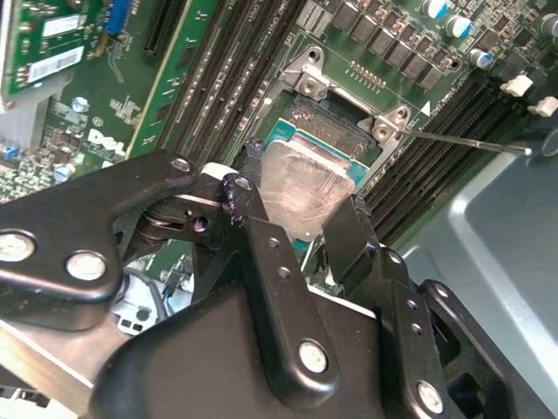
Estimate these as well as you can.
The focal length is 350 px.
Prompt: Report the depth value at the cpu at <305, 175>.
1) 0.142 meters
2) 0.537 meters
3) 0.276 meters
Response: 1) 0.142 meters

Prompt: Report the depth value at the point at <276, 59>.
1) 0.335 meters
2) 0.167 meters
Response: 2) 0.167 meters

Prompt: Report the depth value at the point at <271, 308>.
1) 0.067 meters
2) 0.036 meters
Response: 1) 0.067 meters

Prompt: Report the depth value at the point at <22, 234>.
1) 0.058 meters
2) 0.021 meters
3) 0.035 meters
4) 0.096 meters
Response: 1) 0.058 meters

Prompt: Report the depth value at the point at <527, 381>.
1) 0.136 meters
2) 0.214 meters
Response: 1) 0.136 meters

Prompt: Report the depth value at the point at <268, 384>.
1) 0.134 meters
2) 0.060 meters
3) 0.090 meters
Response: 2) 0.060 meters

